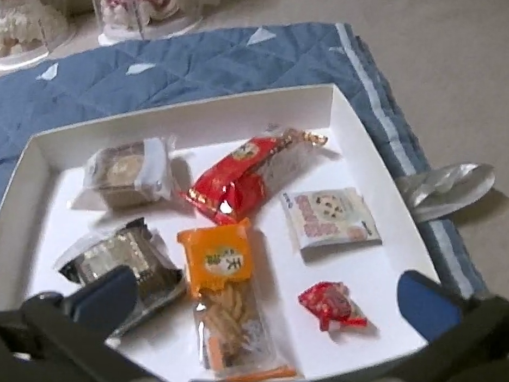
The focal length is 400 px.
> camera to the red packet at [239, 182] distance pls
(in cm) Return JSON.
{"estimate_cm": 32.9}
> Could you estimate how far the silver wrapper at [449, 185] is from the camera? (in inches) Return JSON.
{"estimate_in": 13.2}
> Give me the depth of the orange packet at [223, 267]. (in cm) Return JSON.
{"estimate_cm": 26.9}
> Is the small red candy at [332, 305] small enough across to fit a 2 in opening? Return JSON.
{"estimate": true}
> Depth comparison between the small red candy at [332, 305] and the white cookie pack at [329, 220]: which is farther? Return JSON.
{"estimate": "white cookie pack"}
